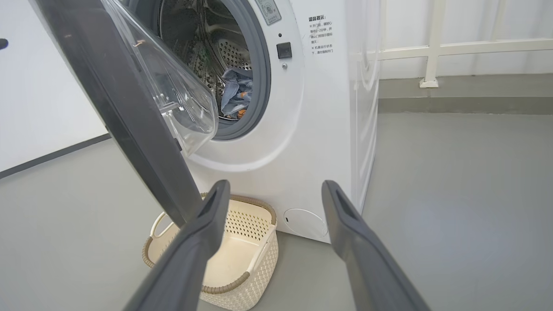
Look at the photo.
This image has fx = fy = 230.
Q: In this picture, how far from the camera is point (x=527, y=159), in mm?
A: 637 millimetres
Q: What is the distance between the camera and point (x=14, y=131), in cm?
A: 117.8 centimetres
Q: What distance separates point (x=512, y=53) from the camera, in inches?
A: 33.6 inches
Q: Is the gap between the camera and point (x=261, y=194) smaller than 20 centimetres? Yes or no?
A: no
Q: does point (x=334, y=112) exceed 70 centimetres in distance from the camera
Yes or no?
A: no
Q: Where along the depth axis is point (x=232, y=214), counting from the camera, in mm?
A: 593 millimetres
